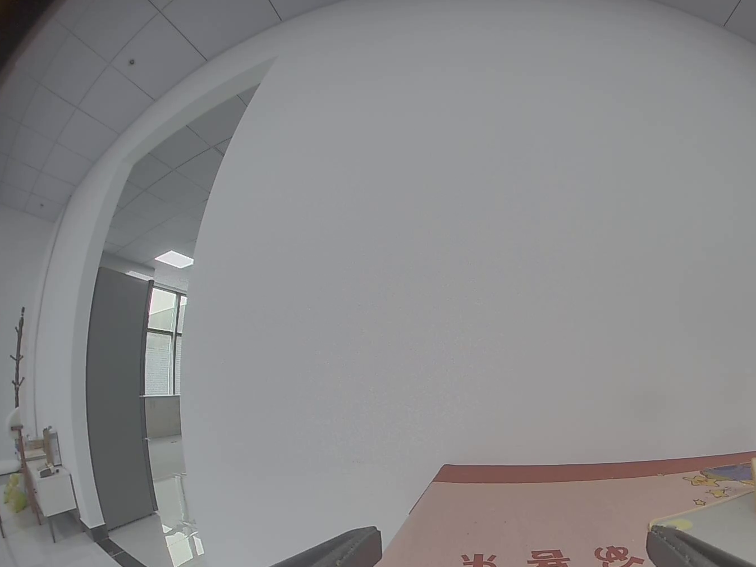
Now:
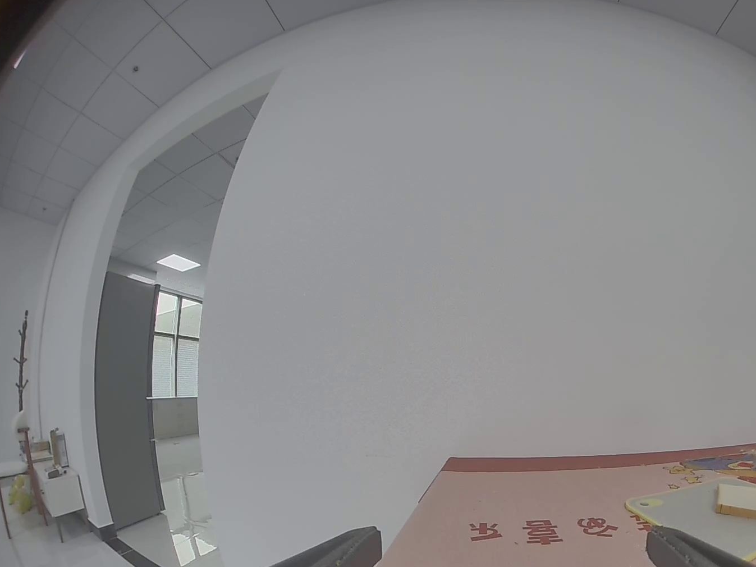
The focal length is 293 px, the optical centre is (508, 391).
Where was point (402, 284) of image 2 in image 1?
[393, 272]
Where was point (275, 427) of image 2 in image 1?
[258, 428]
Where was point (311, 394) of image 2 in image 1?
[295, 394]
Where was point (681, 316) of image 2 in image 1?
[698, 310]
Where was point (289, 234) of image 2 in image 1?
[276, 222]
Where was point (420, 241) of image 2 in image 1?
[414, 225]
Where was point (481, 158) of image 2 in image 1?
[481, 139]
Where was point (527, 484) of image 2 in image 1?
[531, 498]
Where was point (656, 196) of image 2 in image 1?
[670, 181]
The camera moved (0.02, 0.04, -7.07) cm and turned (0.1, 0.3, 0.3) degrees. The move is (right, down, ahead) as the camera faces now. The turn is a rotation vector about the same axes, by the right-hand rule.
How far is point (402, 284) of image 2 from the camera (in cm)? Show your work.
Same point in image 1: (393, 272)
Lens distortion: too large to triangulate
Depth by eye: about 66.5 cm
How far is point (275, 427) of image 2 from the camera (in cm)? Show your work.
Same point in image 1: (258, 428)
Lens distortion: too large to triangulate
Depth by eye: about 66.4 cm
